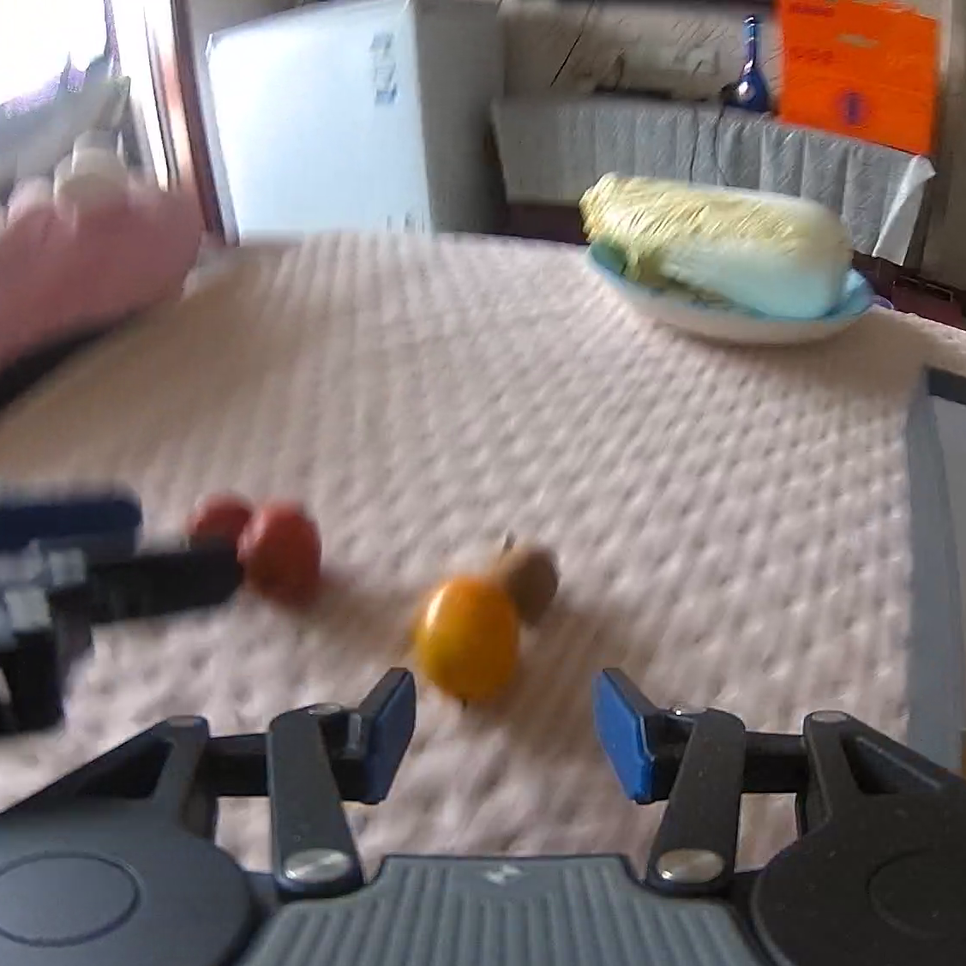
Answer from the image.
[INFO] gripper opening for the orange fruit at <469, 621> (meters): 0.03
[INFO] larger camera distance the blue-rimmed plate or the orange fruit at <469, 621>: blue-rimmed plate
